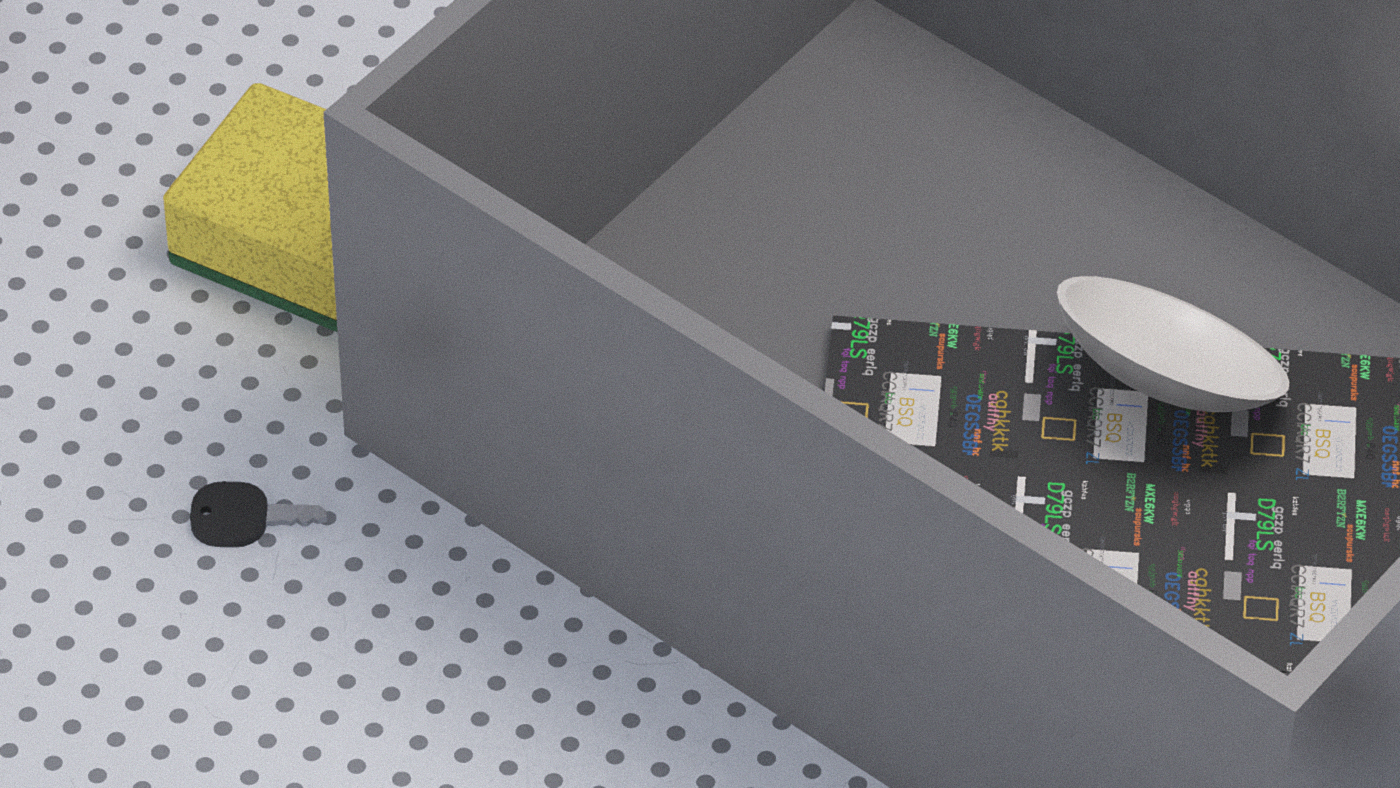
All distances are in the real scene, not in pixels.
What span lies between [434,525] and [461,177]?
0.561 ft

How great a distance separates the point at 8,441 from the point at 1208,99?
0.454m

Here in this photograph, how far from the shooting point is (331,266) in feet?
6.796

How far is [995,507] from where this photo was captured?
1.828 meters

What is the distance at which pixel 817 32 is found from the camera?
7.192 feet

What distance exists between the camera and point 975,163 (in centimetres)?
215.0

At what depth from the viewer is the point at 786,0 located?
7.076 feet

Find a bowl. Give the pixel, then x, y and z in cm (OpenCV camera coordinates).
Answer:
(1169, 346), at (17.0, -1.7, 207.7)

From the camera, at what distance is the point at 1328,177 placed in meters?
2.088

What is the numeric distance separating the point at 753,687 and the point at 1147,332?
0.690 ft

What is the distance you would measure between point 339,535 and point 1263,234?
36.5 cm

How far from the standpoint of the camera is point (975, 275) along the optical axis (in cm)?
211.4

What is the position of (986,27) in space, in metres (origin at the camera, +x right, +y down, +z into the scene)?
(0.108, -0.138, 2.168)

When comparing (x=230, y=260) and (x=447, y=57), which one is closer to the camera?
(x=447, y=57)

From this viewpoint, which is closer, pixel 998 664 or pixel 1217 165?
pixel 998 664

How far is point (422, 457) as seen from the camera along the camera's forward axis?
2.039 meters

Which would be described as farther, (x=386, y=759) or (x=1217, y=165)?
(x=1217, y=165)

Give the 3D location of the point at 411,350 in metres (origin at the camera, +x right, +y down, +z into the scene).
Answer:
(-0.100, -0.015, 1.997)
